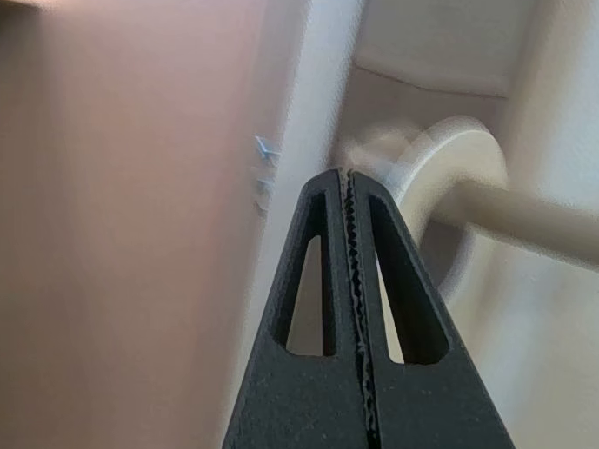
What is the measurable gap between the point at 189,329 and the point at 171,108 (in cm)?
13.4

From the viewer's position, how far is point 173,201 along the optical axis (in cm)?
33.5

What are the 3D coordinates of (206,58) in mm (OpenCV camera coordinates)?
(-52, -92, 308)

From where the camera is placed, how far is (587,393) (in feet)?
0.697

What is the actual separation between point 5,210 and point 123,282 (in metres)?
0.133

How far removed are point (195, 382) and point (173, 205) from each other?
11.2 centimetres

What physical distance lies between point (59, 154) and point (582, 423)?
34.1 cm

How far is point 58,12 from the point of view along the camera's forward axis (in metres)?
0.360

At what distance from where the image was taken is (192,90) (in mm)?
316

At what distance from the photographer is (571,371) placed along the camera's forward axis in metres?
0.214

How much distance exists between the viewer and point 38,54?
374mm

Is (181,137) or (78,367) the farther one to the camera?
(78,367)

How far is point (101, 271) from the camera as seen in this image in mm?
375

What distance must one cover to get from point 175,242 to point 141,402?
0.393 feet

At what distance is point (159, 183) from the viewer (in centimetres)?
33.8

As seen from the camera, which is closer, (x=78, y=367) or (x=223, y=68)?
(x=223, y=68)

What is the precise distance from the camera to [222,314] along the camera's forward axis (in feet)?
1.088

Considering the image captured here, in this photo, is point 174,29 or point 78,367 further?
point 78,367

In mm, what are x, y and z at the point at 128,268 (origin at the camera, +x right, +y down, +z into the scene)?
(-112, 29, 363)

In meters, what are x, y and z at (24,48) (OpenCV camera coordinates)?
(-0.190, -0.122, 0.380)

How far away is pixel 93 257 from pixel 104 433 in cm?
13.0
